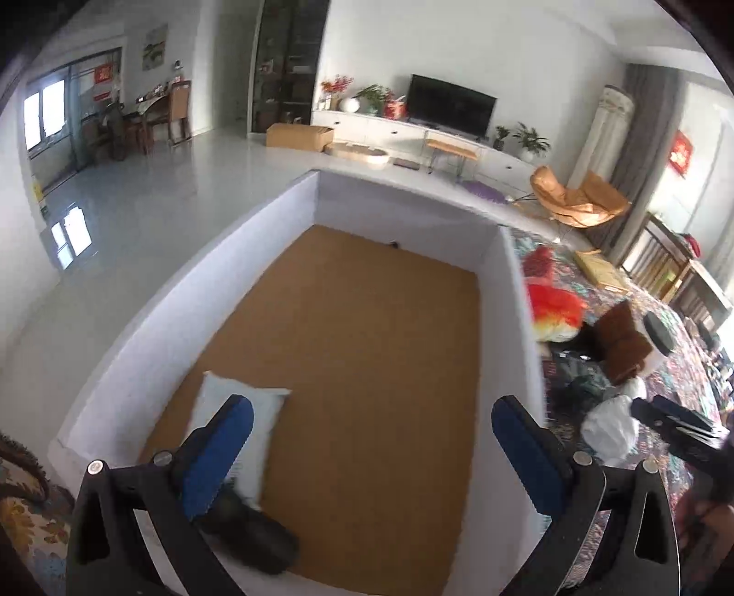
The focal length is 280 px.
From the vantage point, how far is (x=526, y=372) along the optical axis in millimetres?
202

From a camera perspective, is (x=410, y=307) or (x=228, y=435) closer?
(x=228, y=435)

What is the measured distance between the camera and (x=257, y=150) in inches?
96.78

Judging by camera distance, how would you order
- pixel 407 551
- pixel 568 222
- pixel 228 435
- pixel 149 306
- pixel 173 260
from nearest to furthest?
pixel 228 435 < pixel 407 551 < pixel 149 306 < pixel 173 260 < pixel 568 222

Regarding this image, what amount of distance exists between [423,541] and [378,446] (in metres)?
0.099

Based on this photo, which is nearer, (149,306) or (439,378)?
(149,306)

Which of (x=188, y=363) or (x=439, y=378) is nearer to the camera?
(x=188, y=363)

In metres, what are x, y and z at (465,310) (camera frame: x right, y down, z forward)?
(0.133, 0.016, 0.370)

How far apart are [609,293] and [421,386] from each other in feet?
1.821

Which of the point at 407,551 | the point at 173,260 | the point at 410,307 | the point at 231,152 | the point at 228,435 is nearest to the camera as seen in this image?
the point at 228,435

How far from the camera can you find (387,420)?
0.246 m

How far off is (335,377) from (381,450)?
3.35 inches

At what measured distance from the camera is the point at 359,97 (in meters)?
2.372

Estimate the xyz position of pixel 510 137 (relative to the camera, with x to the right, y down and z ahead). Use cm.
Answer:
(142.3, -164.8, 226.3)

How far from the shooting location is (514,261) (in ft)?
1.046

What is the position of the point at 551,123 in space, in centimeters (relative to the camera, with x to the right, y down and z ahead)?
(184.8, -182.5, 202.2)

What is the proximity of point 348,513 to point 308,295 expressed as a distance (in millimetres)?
247

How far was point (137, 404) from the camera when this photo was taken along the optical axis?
0.566 ft

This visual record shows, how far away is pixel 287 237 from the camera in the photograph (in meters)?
0.398

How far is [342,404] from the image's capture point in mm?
251

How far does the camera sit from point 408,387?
10.83 inches

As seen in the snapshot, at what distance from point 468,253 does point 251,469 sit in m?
0.416

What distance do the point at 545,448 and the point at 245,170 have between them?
255.1 centimetres
